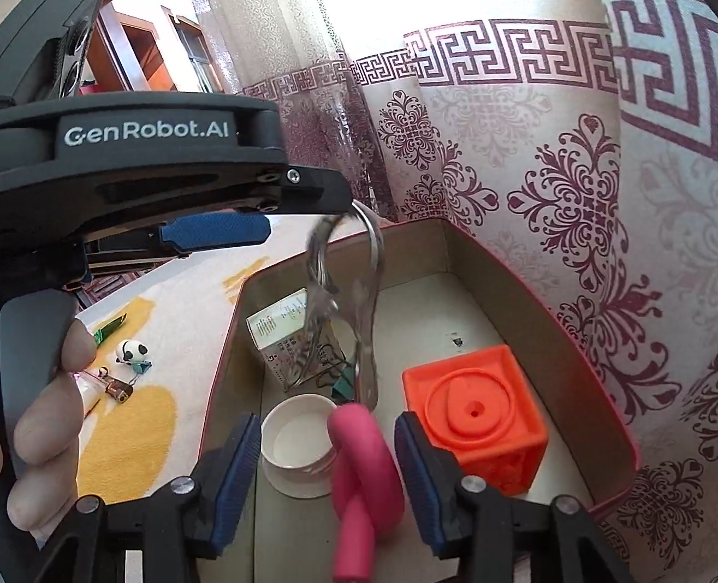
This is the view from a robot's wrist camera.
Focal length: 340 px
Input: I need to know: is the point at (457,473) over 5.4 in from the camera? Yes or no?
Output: No.
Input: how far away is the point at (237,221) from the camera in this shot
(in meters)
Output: 0.159 m.
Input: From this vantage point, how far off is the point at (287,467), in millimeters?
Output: 152 mm.
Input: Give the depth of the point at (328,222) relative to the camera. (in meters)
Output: 0.145 m.
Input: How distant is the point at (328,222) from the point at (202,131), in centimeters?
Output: 8.8 cm.
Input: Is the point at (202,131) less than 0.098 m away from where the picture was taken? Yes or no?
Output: Yes.
